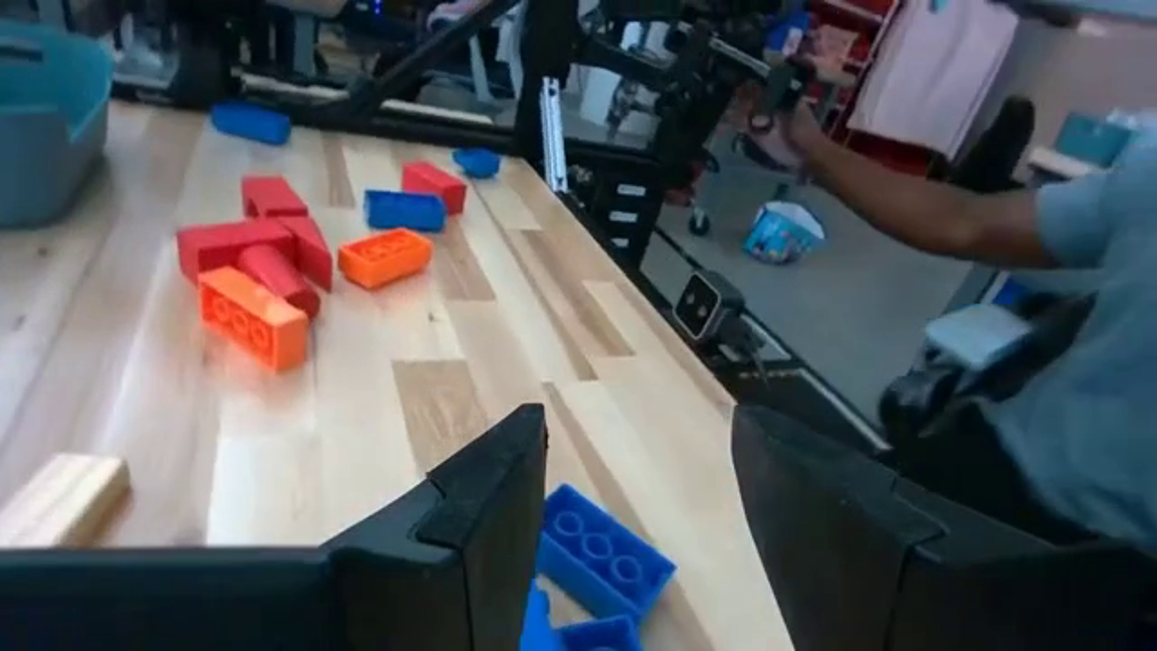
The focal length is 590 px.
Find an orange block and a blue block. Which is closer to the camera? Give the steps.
Orange block: pixel (246, 315), depth ≈ 31.9 cm
Blue block: pixel (604, 566), depth ≈ 25.1 cm
Comparison: 25.1 < 31.9
Answer: blue block
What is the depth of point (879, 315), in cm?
340.2
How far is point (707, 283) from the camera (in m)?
0.457
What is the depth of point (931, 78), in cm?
446.6
